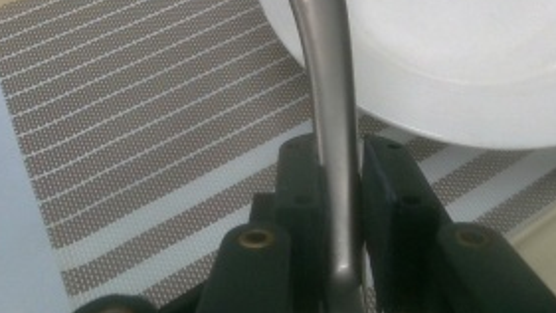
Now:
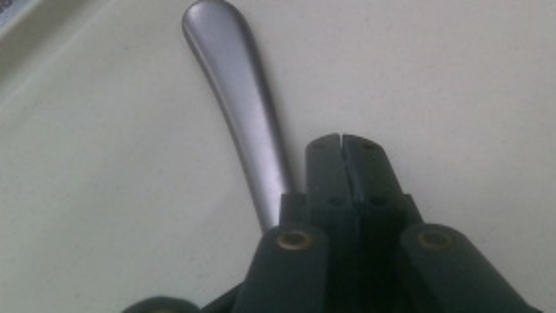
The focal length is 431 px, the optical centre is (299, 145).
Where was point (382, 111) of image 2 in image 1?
out of view
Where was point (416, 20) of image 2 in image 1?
out of view
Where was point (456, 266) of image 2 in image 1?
on the gripper
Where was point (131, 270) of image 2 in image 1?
out of view
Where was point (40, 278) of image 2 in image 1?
out of view
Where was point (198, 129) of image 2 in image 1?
out of view
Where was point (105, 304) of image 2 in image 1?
out of view
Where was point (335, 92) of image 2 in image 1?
out of view
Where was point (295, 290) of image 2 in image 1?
on the gripper
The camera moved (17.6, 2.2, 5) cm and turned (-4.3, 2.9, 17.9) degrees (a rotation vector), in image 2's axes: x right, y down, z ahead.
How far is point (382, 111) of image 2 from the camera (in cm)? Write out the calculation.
Same point in image 1: out of view, so can't triangulate
Depth by eye ≈ 12.1 cm
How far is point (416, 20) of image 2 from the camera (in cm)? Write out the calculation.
Same point in image 1: out of view, so can't triangulate
Depth by eye ≈ 13.0 cm
